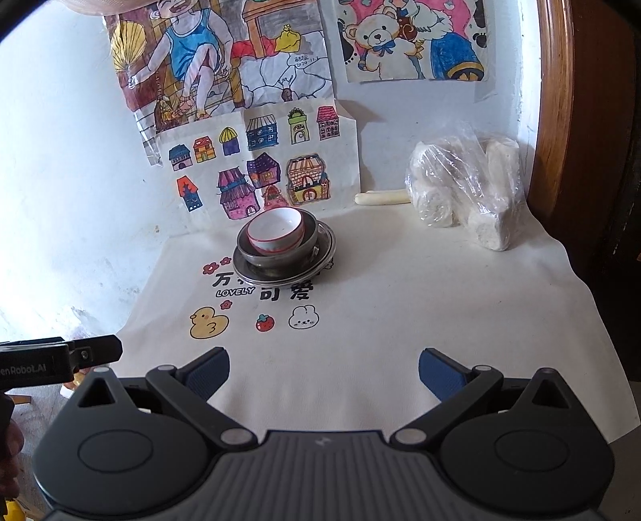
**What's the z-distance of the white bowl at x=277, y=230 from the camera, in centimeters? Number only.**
43.4

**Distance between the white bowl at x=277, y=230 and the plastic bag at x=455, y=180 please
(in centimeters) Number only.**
29.0

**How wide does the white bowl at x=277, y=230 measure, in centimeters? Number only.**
8.6

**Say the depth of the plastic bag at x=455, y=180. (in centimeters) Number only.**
42.2

